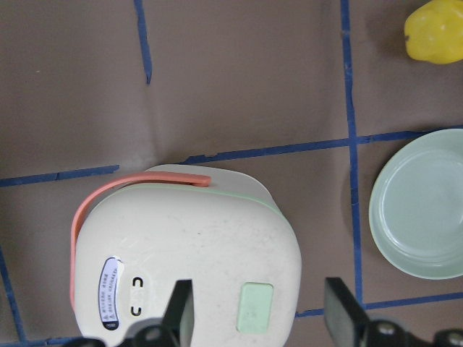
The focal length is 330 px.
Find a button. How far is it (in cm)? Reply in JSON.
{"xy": [255, 307], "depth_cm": 26.7}
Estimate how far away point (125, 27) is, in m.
0.394
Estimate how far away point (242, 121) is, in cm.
41.9
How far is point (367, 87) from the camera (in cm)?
41.4
